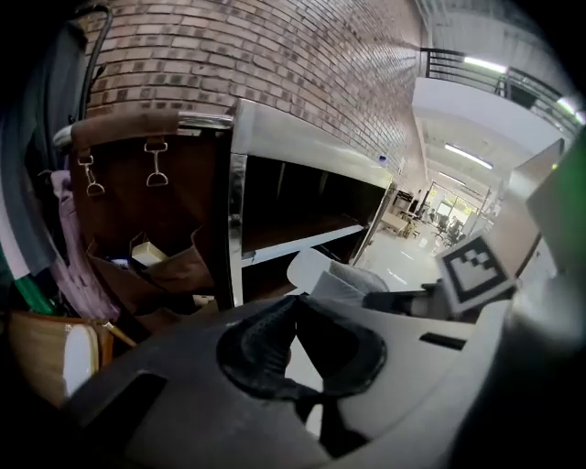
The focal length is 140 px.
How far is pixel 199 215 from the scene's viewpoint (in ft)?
0.694

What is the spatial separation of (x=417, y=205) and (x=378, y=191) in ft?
13.683

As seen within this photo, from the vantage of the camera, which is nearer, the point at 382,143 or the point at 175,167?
the point at 175,167

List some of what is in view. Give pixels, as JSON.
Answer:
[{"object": "slipper", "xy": [337, 279]}]

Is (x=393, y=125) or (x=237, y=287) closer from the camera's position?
(x=237, y=287)

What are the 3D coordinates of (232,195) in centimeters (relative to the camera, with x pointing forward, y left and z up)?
(21.0, 10.1, 5.9)

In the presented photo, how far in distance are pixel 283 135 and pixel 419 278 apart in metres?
3.151

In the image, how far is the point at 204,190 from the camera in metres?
0.199

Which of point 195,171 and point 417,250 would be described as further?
point 417,250

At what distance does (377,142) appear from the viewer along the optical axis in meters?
1.258

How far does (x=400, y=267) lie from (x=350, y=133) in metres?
2.436

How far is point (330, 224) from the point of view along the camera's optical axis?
62.4 centimetres

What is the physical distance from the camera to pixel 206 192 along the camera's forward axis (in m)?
0.203

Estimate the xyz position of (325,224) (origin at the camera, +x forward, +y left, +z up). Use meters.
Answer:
(0.612, -0.141, 0.032)

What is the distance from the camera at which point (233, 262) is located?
28.0cm

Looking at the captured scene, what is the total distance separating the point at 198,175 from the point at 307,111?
2.750 feet

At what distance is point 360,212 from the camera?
781 mm

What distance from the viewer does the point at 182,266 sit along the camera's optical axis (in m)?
0.186
